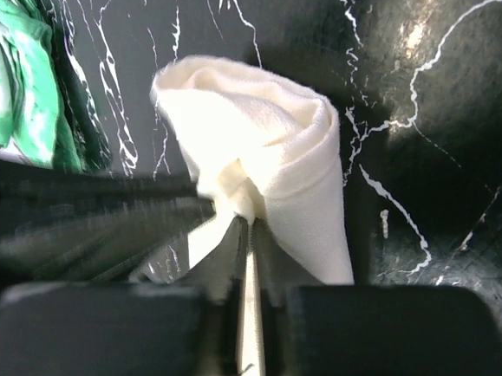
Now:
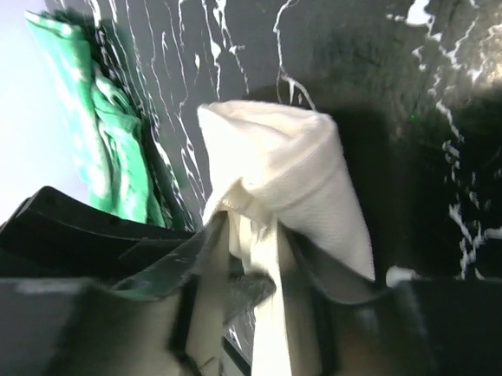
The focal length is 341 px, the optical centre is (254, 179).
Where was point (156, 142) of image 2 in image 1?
[70, 55]
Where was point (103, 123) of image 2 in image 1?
[2, 26]
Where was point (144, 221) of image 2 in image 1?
[53, 146]
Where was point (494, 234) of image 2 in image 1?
[376, 131]
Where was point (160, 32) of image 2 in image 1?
out of view
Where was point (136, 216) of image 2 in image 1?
[44, 140]
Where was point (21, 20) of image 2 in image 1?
out of view
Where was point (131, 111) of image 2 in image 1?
[39, 16]
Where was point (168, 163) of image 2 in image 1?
[84, 79]
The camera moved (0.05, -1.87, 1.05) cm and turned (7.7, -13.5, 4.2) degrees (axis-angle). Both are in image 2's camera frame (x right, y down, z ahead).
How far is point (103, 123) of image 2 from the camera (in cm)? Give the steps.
Same point in image 1: (2, 26)
Lens distortion: small
With the camera's turn undone = (2, 26) rotated by (-7.7, 13.5, -4.2) degrees = (110, 106)
Parallax in y = 106 − 123 = -17 px
Pixels from centre = 106 − 179 = -73 px
Depth = (focal length × move down − pixels from centre × move ahead) / parallax = (341 × (-1.87) − (-73) × 1.05) / (-17) = (-637.67 − (-76.65)) / (-17) = -561.02 / (-17) = 33.0 cm
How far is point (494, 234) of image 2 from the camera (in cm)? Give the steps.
Same point in image 1: (376, 131)
Lens distortion: small
With the camera's turn undone = (376, 131) rotated by (-7.7, 13.5, -4.2) degrees = (472, 161)
Parallax in y = 161 − 234 = -73 px
Pixels from centre = 161 − 179 = -18 px
Depth = (focal length × move down − pixels from centre × move ahead) / parallax = (341 × (-1.87) − (-18) × 1.05) / (-73) = (-637.67 − (-18.9)) / (-73) = -618.77 / (-73) = 8.5 cm
